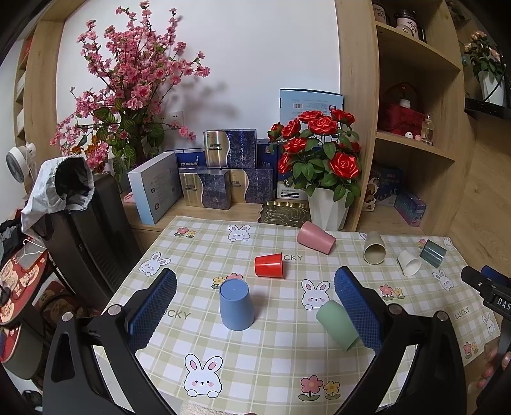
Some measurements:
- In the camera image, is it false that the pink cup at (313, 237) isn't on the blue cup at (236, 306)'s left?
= no
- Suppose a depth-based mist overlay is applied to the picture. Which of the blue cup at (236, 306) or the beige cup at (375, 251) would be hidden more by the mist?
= the beige cup
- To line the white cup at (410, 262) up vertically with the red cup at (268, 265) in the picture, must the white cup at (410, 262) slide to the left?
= yes
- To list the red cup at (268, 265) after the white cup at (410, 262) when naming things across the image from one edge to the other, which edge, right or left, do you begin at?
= right
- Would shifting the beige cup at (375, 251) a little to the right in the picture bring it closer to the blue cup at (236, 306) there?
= no
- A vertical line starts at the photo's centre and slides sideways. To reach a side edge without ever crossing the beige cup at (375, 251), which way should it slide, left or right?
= left
